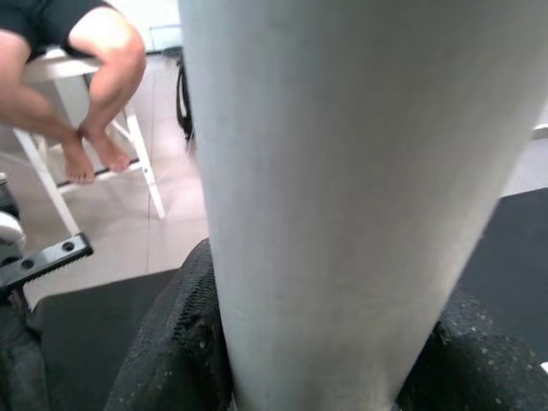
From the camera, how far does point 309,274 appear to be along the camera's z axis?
55 mm

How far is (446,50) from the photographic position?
4.0cm

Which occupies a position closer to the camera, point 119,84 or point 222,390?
point 222,390

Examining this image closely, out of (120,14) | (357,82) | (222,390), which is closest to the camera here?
(357,82)

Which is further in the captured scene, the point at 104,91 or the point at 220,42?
the point at 104,91

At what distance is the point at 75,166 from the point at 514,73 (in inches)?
49.03

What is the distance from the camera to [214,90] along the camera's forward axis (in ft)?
0.16

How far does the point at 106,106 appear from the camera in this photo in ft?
3.46

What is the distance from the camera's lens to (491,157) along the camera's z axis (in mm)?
48

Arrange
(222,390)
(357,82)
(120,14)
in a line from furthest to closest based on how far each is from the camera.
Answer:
(120,14) → (222,390) → (357,82)

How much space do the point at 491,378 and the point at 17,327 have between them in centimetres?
25.6

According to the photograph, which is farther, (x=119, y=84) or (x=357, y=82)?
(x=119, y=84)

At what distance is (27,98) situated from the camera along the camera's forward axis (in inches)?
35.77

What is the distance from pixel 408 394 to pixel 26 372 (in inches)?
8.82

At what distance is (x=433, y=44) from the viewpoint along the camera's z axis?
0.04 m

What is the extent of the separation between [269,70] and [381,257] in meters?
0.03

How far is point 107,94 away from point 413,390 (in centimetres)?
114.7

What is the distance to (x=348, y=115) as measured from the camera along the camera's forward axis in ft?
0.14

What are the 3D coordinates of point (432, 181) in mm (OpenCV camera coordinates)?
(21, -3, 48)

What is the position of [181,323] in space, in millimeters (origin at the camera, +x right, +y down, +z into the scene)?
(-16, 20, 60)

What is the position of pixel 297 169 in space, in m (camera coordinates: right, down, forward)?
(0.003, -0.005, 0.048)

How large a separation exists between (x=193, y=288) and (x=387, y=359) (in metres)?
0.04

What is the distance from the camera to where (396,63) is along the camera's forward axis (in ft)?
0.13
